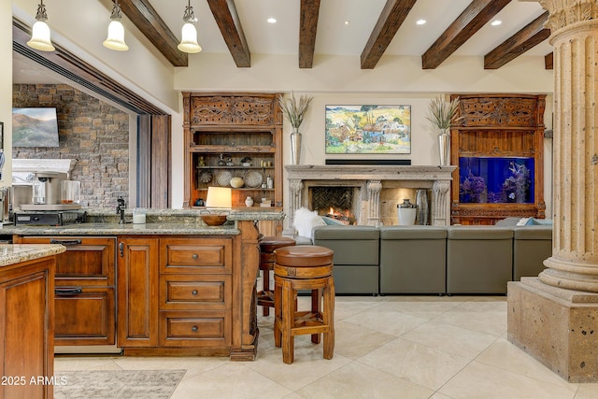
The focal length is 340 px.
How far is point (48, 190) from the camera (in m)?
2.682
